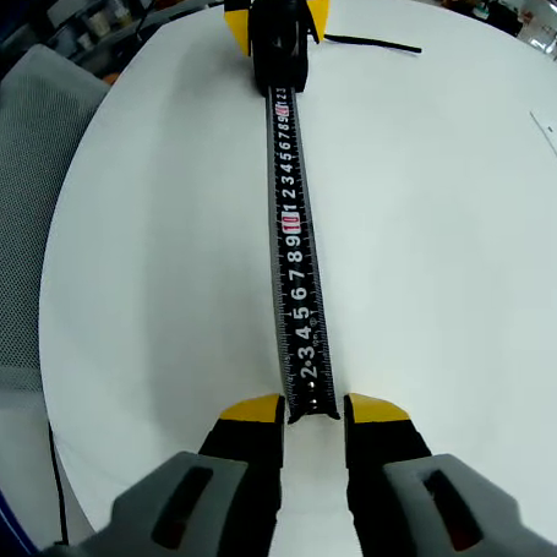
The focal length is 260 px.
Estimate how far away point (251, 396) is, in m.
0.130
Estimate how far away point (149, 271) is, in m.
0.148
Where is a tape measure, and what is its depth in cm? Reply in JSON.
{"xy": [301, 323], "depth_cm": 12.4}
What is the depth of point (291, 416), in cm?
11.1
